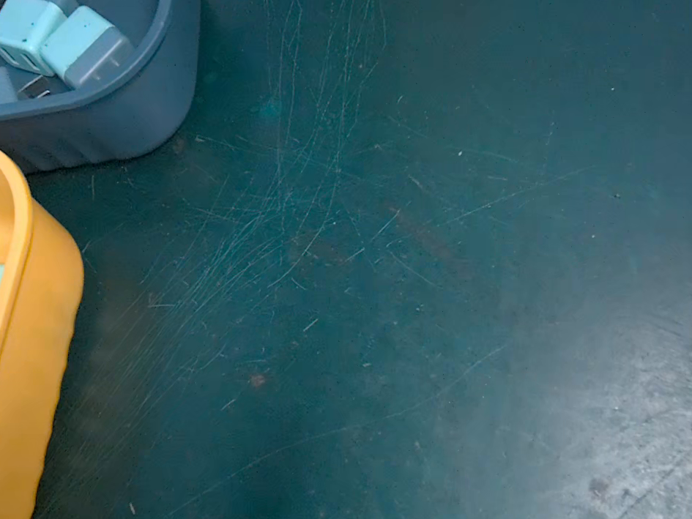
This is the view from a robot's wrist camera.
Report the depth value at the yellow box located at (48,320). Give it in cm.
It's roughly 20.0 cm from the lens.
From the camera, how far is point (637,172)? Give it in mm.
It's roughly 233 mm from the lens.
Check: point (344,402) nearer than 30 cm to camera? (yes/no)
yes
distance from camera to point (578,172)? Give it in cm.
Approximately 23.5 cm.
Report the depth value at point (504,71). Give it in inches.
Its depth is about 10.0 in.
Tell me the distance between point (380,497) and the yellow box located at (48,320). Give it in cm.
I get 15.5 cm.
